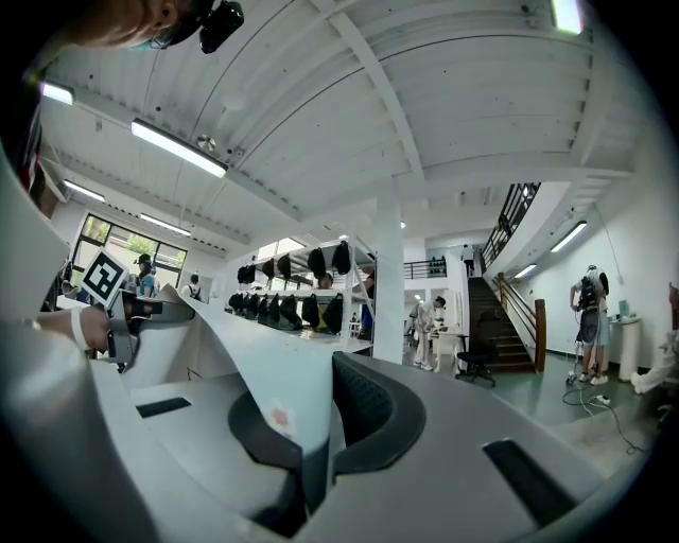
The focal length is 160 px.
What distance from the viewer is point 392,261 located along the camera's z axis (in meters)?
1.489

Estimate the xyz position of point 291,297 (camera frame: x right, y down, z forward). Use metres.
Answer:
(-0.414, 0.220, 1.394)

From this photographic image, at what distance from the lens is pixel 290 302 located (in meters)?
1.358

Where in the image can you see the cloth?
(266, 370)

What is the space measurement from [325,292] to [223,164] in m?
1.642

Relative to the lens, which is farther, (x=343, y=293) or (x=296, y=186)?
(x=296, y=186)

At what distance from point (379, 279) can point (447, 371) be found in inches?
98.74

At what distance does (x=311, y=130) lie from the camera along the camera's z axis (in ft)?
4.037

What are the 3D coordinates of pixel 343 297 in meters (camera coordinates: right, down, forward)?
(0.039, 0.173, 1.114)

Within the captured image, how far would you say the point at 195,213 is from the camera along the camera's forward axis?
2556mm

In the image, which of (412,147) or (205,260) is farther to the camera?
(205,260)

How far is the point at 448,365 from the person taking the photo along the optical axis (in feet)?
8.787

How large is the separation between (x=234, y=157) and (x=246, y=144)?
0.273 metres

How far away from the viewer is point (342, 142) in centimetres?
134.7

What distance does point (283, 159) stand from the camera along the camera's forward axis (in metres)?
1.561

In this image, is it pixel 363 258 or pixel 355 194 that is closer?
pixel 363 258

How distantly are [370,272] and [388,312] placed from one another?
0.529 metres

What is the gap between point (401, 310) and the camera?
1.366 m
